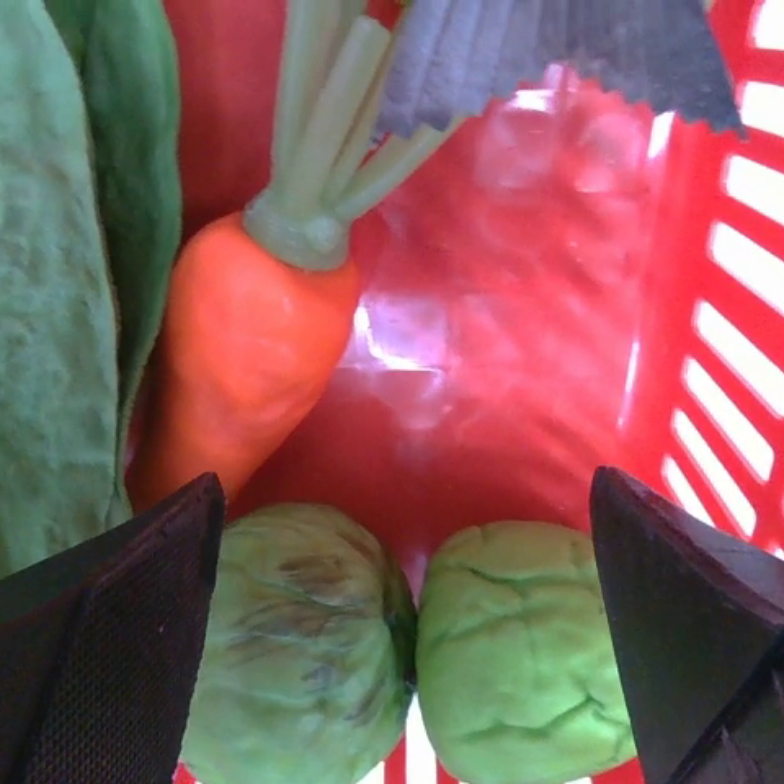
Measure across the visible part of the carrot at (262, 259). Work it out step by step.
Physical size: about 3.5 cm
Opposite edges: (198, 232), (357, 301)
Apparent size = sqrt((357 - 198)^2 + (301 - 232)^2) = 173 px
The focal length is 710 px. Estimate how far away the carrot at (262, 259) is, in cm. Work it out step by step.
Depth = focal length * physical size / apparent size = 710 * 3.5 / 173 = 14.4 cm
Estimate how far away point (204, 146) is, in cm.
16.0
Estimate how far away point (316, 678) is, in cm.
15.2
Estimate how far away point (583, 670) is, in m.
0.156
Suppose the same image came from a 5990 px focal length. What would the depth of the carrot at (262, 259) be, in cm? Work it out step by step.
Depth = focal length * physical size / apparent size = 5990 * 3.5 / 173 = 121.2 cm
